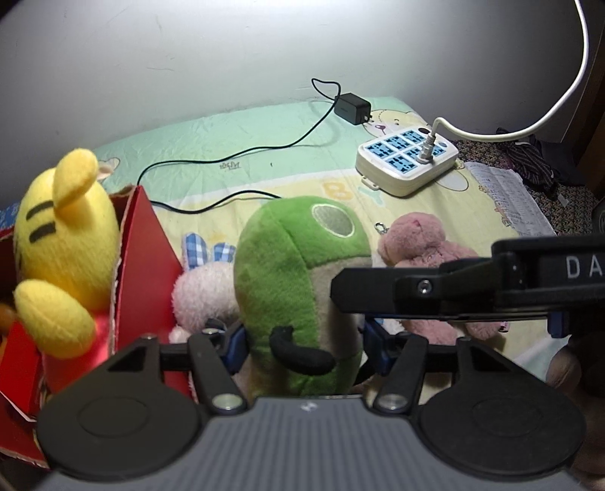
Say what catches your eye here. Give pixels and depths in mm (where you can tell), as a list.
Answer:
- black charger (352,108): 460 mm
- black cable (227,159)
- red box (148,257): 173 mm
- white power strip (407,161): 363 mm

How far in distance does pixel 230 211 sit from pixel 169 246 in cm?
12.3

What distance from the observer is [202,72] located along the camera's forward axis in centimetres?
43.3

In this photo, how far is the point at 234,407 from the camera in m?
0.057

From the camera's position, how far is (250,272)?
115 millimetres

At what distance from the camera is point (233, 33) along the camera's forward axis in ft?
1.277

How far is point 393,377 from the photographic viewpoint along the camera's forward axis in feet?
0.235

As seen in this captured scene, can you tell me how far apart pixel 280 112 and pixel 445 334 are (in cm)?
48.4

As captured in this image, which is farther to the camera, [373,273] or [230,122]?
[230,122]

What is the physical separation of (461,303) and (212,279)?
16.9cm

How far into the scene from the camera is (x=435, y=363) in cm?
8.8

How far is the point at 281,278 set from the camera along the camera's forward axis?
0.361ft

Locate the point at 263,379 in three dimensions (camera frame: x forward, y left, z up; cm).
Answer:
(12.0, 2.2, -6.0)

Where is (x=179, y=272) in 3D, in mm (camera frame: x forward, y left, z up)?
(244, 125, -20)

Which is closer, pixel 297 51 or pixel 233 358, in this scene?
pixel 233 358

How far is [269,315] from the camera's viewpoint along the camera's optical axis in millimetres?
112

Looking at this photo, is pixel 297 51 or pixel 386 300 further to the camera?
pixel 297 51

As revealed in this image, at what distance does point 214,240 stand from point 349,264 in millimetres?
233
